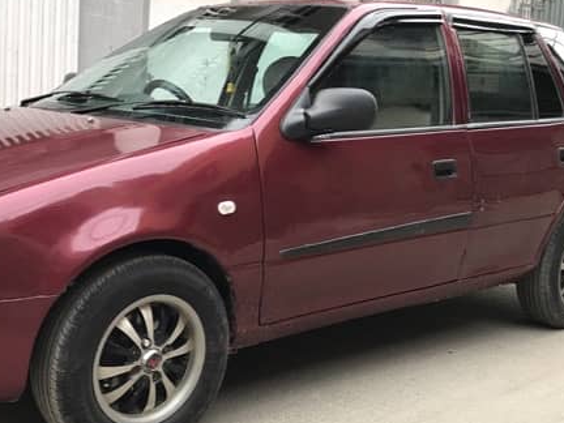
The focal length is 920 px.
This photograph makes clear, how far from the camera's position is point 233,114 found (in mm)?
3825

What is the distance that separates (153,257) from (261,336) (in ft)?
2.35

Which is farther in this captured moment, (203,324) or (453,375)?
(453,375)

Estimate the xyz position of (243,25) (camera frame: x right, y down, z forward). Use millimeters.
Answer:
(-185, -894, 4433)

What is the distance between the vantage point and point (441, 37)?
4653 millimetres

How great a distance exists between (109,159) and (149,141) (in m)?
0.25

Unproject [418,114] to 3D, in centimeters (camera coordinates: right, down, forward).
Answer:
(65, -47, 445)

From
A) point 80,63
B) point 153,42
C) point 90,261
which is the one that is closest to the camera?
point 90,261

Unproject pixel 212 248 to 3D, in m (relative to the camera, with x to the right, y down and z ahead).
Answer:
(-0.27, 0.14, 3.53)

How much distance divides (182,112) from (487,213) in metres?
1.75

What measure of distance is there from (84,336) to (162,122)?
1080 millimetres

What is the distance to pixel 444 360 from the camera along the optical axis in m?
4.93

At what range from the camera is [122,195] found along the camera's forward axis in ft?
10.7

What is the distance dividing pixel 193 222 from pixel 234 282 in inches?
13.2

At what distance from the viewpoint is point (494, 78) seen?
16.2 feet

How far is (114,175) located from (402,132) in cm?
156

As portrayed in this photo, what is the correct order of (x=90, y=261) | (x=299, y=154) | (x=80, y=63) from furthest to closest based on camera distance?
1. (x=80, y=63)
2. (x=299, y=154)
3. (x=90, y=261)

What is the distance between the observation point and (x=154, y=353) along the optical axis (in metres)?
3.40

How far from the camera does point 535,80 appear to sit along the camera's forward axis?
5.24 metres

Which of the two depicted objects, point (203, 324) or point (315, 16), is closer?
point (203, 324)

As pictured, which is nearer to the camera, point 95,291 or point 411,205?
point 95,291

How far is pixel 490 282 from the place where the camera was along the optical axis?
5.01m

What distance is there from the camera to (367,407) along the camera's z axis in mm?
4188
